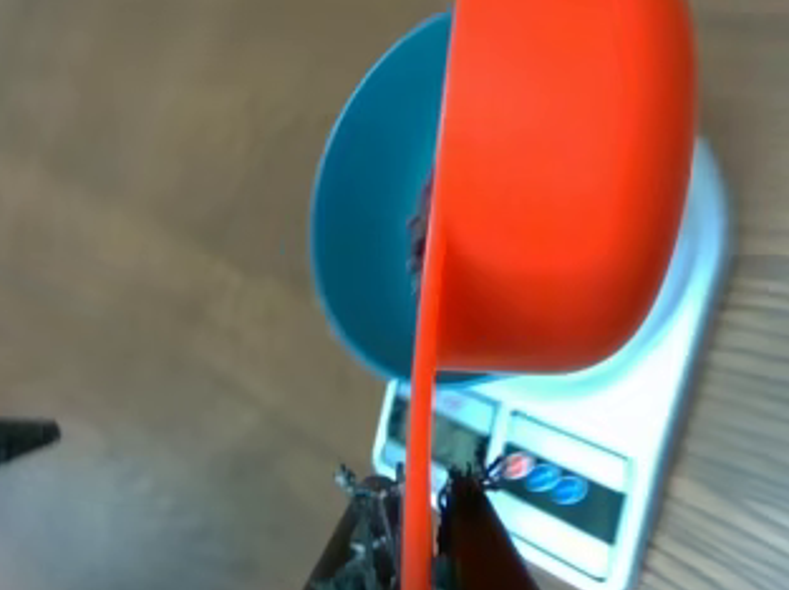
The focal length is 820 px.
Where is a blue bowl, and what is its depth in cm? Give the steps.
Location: (376, 165)
Opposite edges: (353, 354), (389, 51)
Size in the image = √((389 − 353)² + (354 − 51)²) = 305 px
True size ≈ 14.1 cm
Distance from the camera = focal length × true size ÷ size in the image = 820 × 14.1 ÷ 305 = 37.9 cm
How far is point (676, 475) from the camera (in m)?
0.355
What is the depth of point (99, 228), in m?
0.709
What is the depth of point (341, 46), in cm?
57.4
